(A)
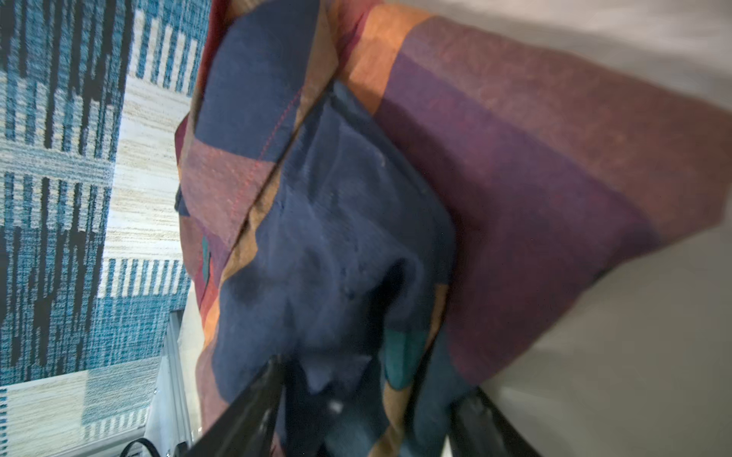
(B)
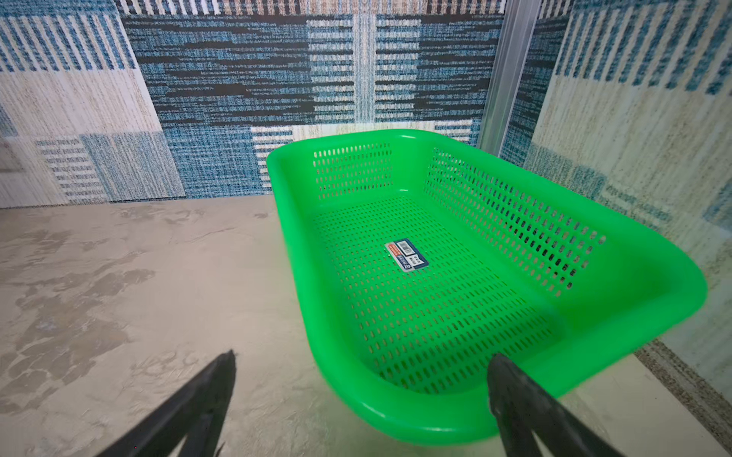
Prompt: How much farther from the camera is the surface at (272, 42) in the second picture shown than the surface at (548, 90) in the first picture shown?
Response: 318 millimetres

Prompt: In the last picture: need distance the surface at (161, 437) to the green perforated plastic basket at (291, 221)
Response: 152 millimetres

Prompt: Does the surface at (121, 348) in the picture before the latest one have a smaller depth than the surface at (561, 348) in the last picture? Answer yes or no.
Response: no

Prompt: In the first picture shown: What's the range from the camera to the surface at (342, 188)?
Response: 85 millimetres

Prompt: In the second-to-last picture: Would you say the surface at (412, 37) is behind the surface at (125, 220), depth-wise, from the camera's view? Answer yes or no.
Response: no

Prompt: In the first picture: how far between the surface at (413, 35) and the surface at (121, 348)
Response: 643 millimetres

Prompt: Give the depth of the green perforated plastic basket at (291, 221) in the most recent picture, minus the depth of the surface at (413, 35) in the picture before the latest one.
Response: 117 millimetres

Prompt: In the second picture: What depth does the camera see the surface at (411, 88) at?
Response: 435 millimetres

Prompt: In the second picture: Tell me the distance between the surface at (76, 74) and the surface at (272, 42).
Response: 291 millimetres

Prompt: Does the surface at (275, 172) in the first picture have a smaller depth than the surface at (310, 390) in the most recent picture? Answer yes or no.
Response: yes

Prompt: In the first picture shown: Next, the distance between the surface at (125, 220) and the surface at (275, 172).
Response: 421 millimetres

